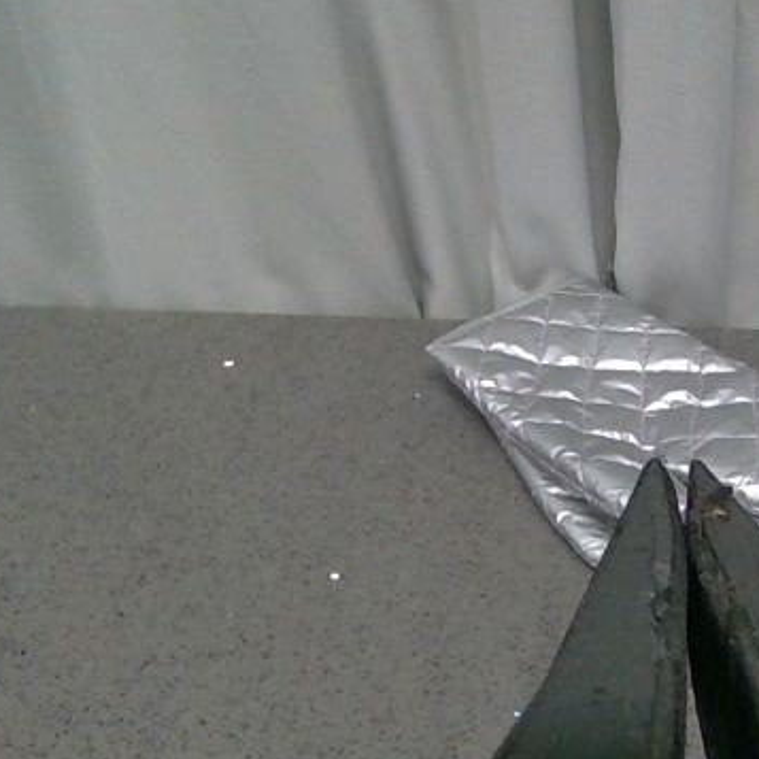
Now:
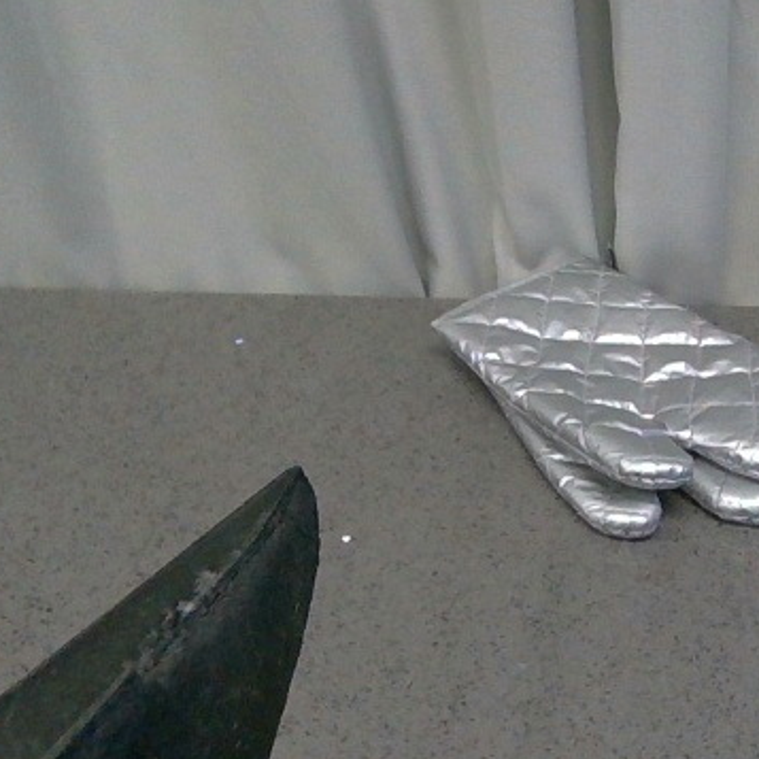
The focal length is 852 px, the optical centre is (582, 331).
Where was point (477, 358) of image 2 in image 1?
[472, 385]
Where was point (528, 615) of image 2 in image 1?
[522, 660]
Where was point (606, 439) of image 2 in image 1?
[605, 473]
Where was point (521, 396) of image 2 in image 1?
[518, 426]
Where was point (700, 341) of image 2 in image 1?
[702, 368]
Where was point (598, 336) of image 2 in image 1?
[597, 363]
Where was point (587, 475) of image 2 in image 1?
[585, 510]
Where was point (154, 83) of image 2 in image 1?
[142, 99]
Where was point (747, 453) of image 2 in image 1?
[751, 490]
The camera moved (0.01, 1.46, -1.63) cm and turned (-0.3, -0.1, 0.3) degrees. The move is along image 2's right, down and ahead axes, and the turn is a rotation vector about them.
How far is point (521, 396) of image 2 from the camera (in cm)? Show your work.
Same point in image 1: (518, 426)
Lens distortion: small
Without the rotation = (518, 426) rotated by (0.3, 0.1, -0.3) degrees = (520, 422)
Parallax in y = 422 − 396 = 26 px
Pixels from centre = 422 − 331 = 91 px
Depth = (focal length × move down − pixels from centre × move ahead) ÷ parallax = (852 × 1.46 − 91 × (-1.63)) ÷ 26 = (1243.92 − (-148.33)) ÷ 26 = 1392.25 ÷ 26 = 53.5 cm
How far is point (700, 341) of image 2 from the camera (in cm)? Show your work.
Same point in image 1: (702, 368)
Lens distortion: small
Without the rotation = (702, 368) rotated by (0.3, 0.1, -0.3) degrees = (704, 363)
Parallax in y = 363 − 341 = 22 px
Pixels from centre = 363 − 331 = 32 px
Depth = (focal length × move down − pixels from centre × move ahead) ÷ parallax = (852 × 1.46 − 32 × (-1.63)) ÷ 22 = (1243.92 − (-52.16)) ÷ 22 = 1296.08 ÷ 22 = 58.9 cm
